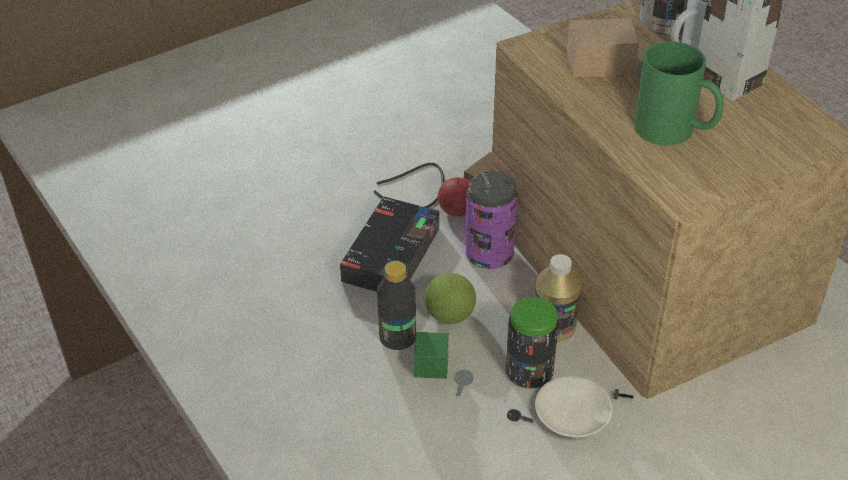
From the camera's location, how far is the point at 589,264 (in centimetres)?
163.7

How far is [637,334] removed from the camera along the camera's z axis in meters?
1.577

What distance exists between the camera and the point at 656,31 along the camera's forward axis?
5.526ft

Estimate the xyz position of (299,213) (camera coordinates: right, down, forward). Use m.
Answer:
(-0.208, -0.044, 1.914)

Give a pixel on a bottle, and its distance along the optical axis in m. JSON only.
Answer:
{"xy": [396, 308], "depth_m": 1.632}

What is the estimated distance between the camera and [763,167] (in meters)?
1.467

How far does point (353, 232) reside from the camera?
1.879 meters

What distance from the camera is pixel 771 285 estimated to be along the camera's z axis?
158.8 centimetres

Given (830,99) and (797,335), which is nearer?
(797,335)

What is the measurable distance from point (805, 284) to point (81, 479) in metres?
1.572

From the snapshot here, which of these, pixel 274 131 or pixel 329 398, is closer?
pixel 329 398

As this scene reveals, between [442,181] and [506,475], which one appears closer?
[506,475]

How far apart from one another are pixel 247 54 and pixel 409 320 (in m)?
0.832

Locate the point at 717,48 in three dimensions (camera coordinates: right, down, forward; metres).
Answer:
(0.397, -0.259, 1.551)

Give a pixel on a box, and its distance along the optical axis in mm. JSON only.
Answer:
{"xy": [602, 47], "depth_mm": 1580}

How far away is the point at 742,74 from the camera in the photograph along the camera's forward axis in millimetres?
1546

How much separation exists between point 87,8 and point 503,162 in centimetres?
86.7

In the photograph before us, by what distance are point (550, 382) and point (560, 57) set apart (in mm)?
465

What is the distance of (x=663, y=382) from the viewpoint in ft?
5.295
